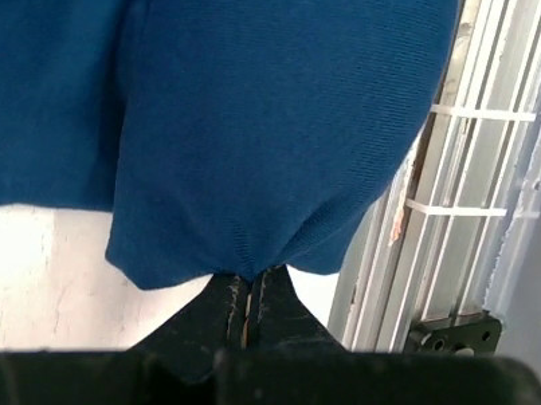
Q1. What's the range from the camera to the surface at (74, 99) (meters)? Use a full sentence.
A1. The range from the camera to the surface at (74, 99) is 0.142 m.

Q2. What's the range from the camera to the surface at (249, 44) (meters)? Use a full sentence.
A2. The range from the camera to the surface at (249, 44) is 0.121 m.

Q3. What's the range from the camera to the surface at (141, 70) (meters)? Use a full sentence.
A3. The range from the camera to the surface at (141, 70) is 0.133 m.

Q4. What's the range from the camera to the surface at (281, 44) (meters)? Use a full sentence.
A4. The range from the camera to the surface at (281, 44) is 0.121 m.

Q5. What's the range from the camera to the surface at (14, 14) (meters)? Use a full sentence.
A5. The range from the camera to the surface at (14, 14) is 0.125 m.

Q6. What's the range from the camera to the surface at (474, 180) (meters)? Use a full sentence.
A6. The range from the camera to the surface at (474, 180) is 0.265 m.

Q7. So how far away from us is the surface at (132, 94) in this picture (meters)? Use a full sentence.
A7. The camera is separated from the surface at (132, 94) by 0.136 m.

